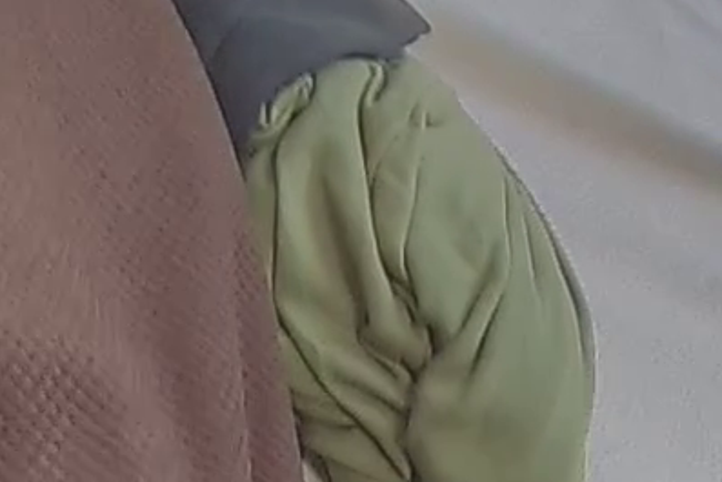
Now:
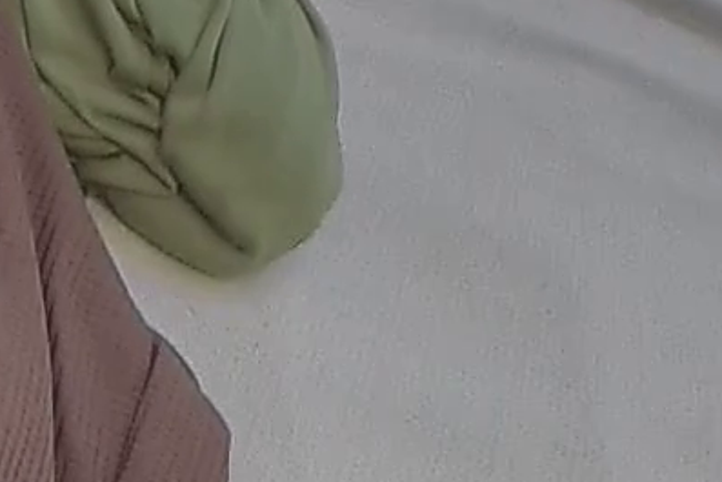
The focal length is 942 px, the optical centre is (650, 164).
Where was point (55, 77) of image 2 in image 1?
[296, 327]
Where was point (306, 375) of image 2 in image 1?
out of view
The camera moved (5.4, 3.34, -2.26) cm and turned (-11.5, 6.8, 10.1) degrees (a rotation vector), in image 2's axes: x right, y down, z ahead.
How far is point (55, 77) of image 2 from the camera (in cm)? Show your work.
Match in image 1: (296, 327)
Lens distortion: too large to triangulate
Estimated depth ≈ 21.0 cm
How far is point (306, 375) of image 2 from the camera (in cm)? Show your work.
Match in image 1: out of view, so can't triangulate
Estimated depth ≈ 23.1 cm
